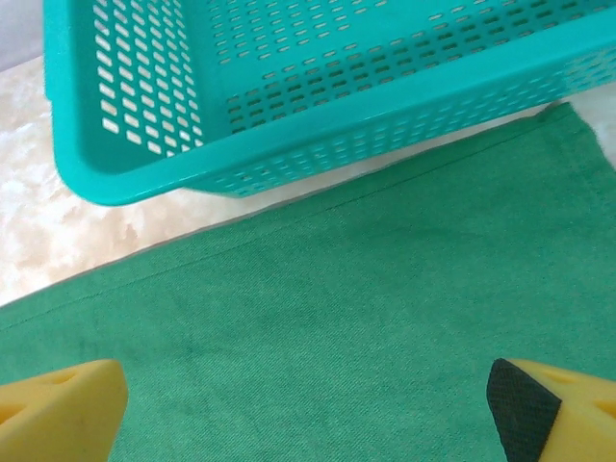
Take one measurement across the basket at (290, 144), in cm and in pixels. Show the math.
Real size: about 26.5 cm
Edge pixels: (52, 102), (550, 102)
Size in the image = 550 - 52 = 498 px
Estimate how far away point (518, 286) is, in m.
0.205
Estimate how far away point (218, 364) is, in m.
0.228
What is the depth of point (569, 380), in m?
0.077
